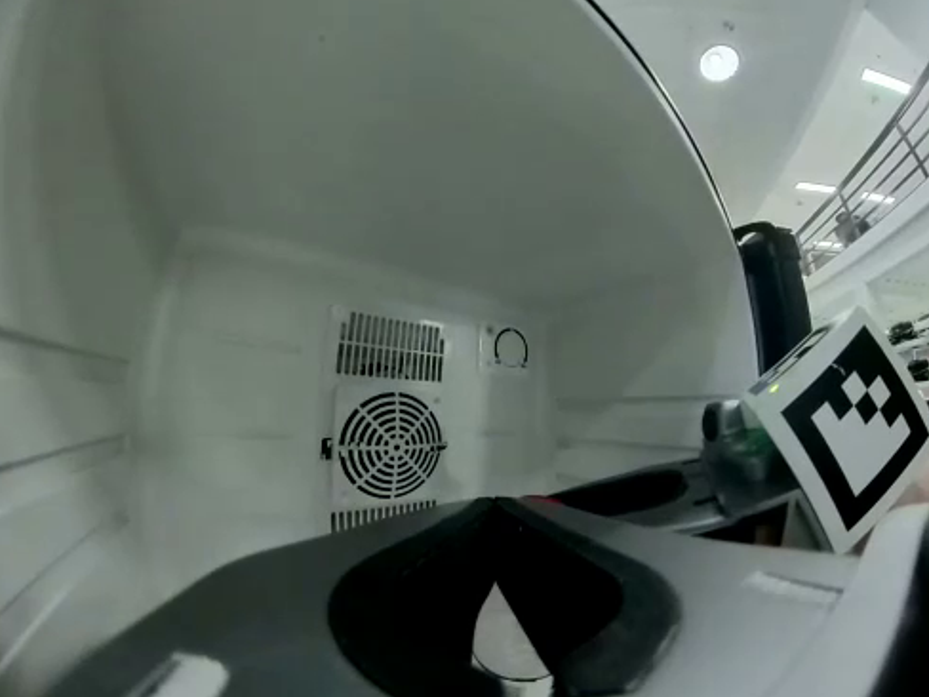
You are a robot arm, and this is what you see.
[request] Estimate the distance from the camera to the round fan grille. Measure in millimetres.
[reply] 203
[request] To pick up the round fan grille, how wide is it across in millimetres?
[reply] 81
